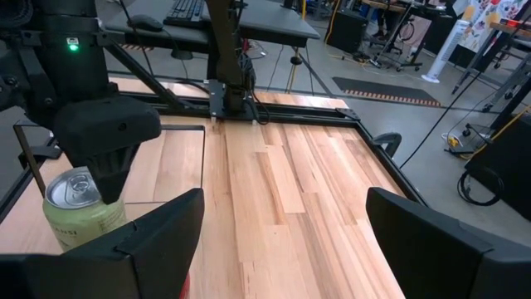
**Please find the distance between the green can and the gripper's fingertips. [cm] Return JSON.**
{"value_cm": 23.2}

